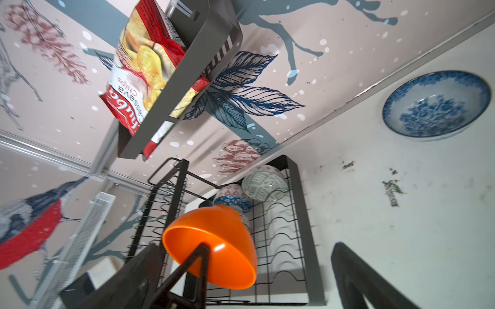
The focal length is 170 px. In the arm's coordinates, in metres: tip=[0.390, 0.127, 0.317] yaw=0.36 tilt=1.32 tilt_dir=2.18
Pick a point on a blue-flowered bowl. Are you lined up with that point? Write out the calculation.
Blue-flowered bowl: at (436, 107)
Spot straight below the gripper: (393, 301)
Offset right in the image ~ 0.192 m
Offset up in the image ~ 0.239 m
Image right, in the arm's axes = (cos(yaw), sin(yaw)) = (cos(0.36), sin(0.36)) = (0.936, 0.352)
Image up, in the arm's axes = (-sin(yaw), cos(yaw)) = (-0.352, 0.936)
Move = offset right * image right + offset up * image up = 0.192 * (0.936, 0.352) + 0.239 * (-0.352, 0.936) = (0.096, 0.291) m
Target = tip + move = (0.390, 0.127) + (0.096, 0.291) = (0.486, 0.418) m
Distance to move = sqrt(0.096**2 + 0.291**2) = 0.306 m
Lined up (within 0.02 m)? 0.306 >= 0.02, so no
